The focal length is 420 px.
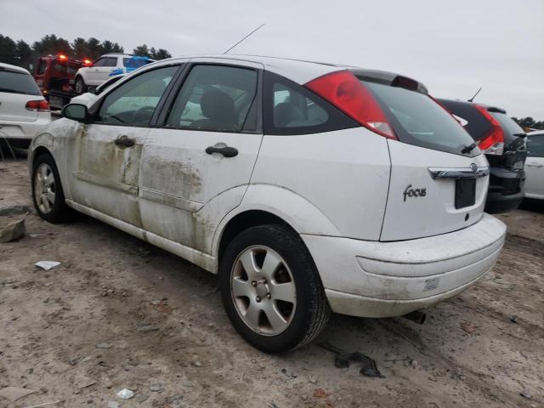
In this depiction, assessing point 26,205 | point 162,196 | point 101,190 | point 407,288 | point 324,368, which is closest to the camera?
point 407,288

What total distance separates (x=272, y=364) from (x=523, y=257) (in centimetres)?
383

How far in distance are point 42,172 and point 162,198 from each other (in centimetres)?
215

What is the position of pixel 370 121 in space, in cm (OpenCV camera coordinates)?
(49, -42, 208)

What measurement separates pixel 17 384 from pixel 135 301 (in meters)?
0.96

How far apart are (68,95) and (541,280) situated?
16.3 metres

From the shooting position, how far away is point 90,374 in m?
2.13

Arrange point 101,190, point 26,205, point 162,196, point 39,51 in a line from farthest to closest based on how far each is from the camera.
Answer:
point 39,51
point 26,205
point 101,190
point 162,196

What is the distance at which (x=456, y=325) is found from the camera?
9.98ft

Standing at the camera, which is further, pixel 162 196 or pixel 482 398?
pixel 162 196

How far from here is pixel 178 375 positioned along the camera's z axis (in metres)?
2.18

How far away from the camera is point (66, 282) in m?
3.10

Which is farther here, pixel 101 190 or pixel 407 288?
pixel 101 190

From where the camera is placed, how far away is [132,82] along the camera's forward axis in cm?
348

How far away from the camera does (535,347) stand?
2848 millimetres

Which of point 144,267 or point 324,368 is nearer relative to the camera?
point 324,368

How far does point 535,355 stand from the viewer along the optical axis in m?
2.73

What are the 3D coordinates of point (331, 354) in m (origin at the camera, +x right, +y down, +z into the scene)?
(0.36, 0.91, 2.49)

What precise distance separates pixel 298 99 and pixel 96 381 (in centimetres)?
181

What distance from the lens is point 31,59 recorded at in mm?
62844

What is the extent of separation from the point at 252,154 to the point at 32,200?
3.67 m

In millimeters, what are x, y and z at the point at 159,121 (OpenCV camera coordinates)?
(-812, -591, 2992)

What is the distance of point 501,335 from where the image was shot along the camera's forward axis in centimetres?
296
